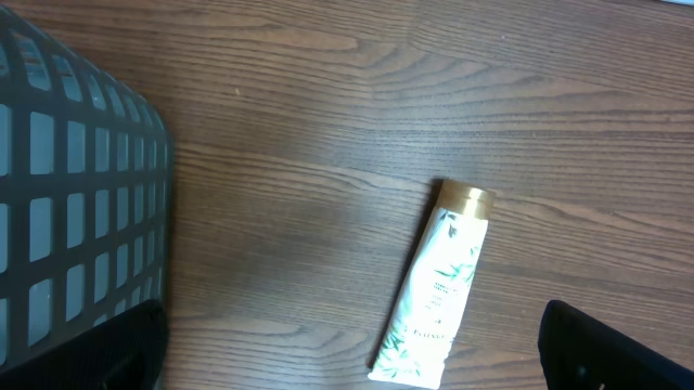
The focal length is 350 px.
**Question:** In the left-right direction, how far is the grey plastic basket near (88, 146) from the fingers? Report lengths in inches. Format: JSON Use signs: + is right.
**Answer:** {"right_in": -5.2}

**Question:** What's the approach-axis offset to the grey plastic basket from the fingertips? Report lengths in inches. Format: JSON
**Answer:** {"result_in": 4.0}

